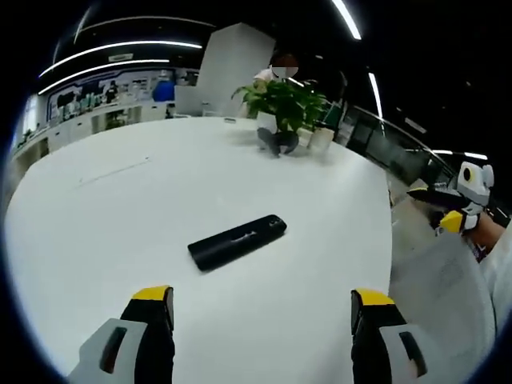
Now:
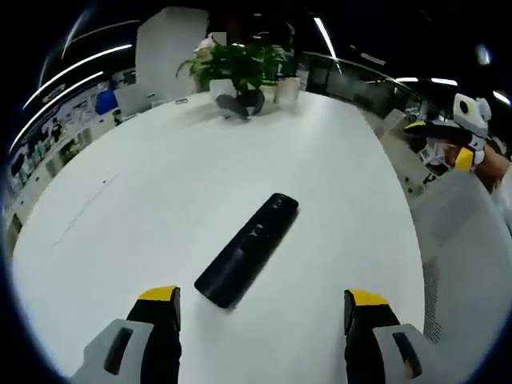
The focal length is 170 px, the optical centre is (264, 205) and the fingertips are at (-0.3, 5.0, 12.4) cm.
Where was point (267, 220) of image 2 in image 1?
[259, 230]
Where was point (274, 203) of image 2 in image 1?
[270, 221]
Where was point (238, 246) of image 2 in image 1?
[230, 237]
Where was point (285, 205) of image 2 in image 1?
[277, 225]
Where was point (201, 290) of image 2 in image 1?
[191, 252]
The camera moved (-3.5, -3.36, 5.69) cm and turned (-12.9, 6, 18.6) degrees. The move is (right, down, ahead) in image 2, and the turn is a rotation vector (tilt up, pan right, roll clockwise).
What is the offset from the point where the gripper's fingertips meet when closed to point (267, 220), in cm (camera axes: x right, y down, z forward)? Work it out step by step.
In image 1: (259, 230)
Lens distortion: small
Corrected for the turn = (259, 230) rotated by (12.9, -6, -18.6) degrees = (243, 195)
Parallax in y = 195 - 220 = -25 px
Pixels from centre = 195 - 205 = -10 px
Depth = (focal length · move down - pixels from centre · move ahead) / parallax = (170 · (-3.36) - (-10) · 5.69) / (-25) = (-571.2 - (-56.9)) / (-25) = -514.3 / (-25) = 20.6 cm
Right of the camera = (x - centre x) · depth / focal length = (267 - 264) · 20.6 / 170 = 0.4 cm
Down from the camera = (y - centre y) · depth / focal length = (220 - 205) · 20.6 / 170 = 1.8 cm
From the fingertips = (right, down, depth) - fingertips = (0.4, 1.8, 20.6) - (-0.3, 5.0, 12.4) = (0.7, -3.2, 8.2) cm
Between the fingers? no
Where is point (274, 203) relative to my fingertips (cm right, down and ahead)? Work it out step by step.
In image 1: (270, 221)
Lens distortion: small
Corrected for the turn = (270, 221) rotated by (12.9, -6, -18.6) degrees = (251, 183)
Parallax in x = 251 - 274 = -23 px
Pixels from centre = 251 - 264 = -13 px
Depth = (focal length · move right - pixels from centre · move ahead) / parallax = (170 · (-3.5) - (-13) · 5.69) / (-23) = (-595 - (-73.97)) / (-23) = -521.03 / (-23) = 22.7 cm
Right of the camera = (x - centre x) · depth / focal length = (274 - 264) · 22.7 / 170 = 1.3 cm
Down from the camera = (y - centre y) · depth / focal length = (203 - 205) · 22.7 / 170 = -0.3 cm
From the fingertips = (right, down, depth) - fingertips = (1.3, -0.3, 22.7) - (-0.3, 5.0, 12.4) = (1.6, -5.3, 10.3) cm
Between the fingers? no
